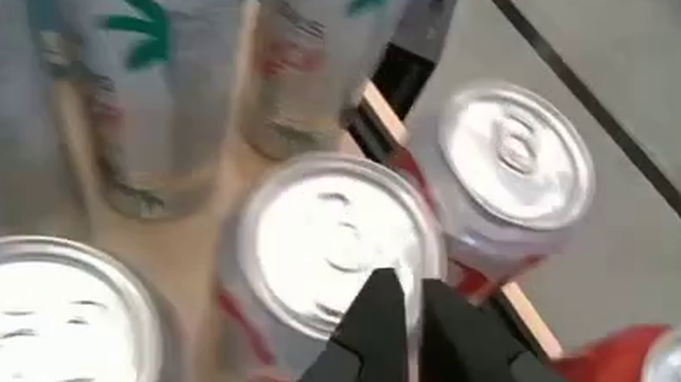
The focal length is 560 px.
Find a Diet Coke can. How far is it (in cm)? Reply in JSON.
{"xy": [336, 222], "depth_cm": 15.0}
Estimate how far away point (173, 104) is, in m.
0.18
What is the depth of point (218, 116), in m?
0.21
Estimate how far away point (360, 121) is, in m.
0.35
